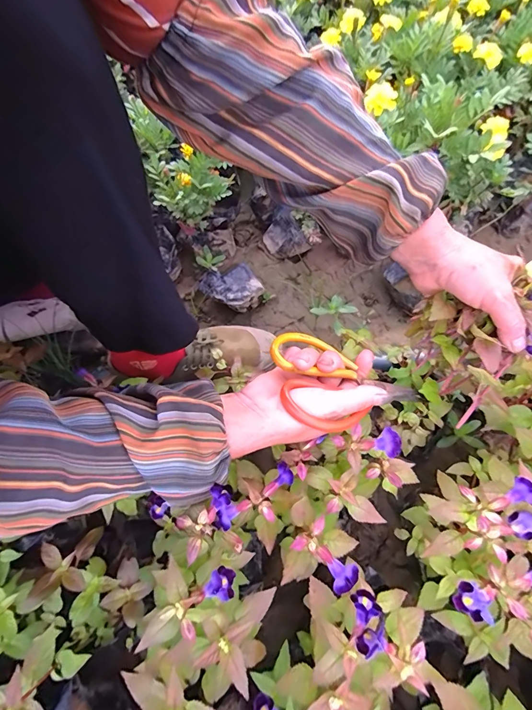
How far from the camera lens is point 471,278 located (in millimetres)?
279

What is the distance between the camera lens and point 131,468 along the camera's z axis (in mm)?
228

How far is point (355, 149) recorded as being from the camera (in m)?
0.262

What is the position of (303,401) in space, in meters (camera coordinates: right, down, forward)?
(0.029, 0.036, 0.267)

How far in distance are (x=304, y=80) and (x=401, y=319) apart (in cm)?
39.4

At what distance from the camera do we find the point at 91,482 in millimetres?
218

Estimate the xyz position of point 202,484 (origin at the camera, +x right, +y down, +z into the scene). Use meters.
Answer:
(-0.044, 0.088, 0.234)

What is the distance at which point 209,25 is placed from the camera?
206mm

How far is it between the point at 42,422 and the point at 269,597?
21.0 cm

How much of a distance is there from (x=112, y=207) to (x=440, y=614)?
1.323 feet

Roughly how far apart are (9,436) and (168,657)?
188 millimetres

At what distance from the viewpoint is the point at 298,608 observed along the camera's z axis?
0.370m

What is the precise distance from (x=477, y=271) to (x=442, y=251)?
32 mm

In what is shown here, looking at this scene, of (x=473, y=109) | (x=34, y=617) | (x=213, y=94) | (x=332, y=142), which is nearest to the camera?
(x=213, y=94)

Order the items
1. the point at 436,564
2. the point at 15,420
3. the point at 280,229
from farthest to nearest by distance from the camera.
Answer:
1. the point at 280,229
2. the point at 436,564
3. the point at 15,420

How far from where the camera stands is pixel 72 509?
219mm

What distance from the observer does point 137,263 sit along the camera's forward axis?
263mm

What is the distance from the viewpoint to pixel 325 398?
272 millimetres

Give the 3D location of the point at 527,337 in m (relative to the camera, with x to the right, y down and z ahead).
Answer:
(0.224, -0.015, 0.295)

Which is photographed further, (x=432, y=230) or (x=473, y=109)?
(x=473, y=109)

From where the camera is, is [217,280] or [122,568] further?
[217,280]

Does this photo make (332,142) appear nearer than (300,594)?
Yes

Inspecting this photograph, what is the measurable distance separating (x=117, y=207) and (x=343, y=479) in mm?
266
